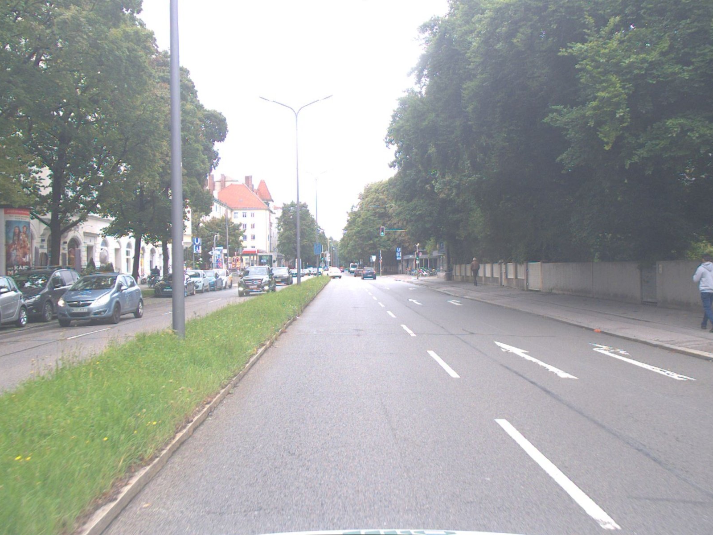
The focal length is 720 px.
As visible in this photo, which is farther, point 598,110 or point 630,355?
point 598,110

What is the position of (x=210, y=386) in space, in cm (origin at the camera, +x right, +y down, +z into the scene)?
(-156, 120, 768)

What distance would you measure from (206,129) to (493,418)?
45.1 metres

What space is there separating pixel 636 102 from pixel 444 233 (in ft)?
159

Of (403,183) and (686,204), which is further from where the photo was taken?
(403,183)

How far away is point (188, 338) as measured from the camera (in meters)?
10.5

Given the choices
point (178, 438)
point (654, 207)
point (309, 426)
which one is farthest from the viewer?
point (654, 207)

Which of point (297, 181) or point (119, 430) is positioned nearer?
point (119, 430)

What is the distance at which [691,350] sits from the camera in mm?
13808

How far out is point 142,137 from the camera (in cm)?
3162

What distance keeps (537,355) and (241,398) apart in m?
6.20

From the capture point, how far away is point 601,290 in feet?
96.3

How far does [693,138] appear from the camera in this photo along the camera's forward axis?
16.0m

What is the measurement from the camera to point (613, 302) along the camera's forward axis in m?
26.3

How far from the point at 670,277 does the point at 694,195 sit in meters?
4.17

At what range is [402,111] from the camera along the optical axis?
3146 cm

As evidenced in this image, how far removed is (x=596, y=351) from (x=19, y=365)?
33.8 feet

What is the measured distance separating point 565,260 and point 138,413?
32945 mm

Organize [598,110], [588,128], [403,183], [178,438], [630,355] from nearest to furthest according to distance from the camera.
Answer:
[178,438]
[630,355]
[598,110]
[588,128]
[403,183]

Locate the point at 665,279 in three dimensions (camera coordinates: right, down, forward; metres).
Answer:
(10.11, 0.38, 23.51)

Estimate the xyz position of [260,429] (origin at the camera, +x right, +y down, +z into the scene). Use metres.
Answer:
(-0.92, 1.47, 6.91)

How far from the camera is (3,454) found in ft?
15.1

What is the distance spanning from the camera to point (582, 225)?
977 inches
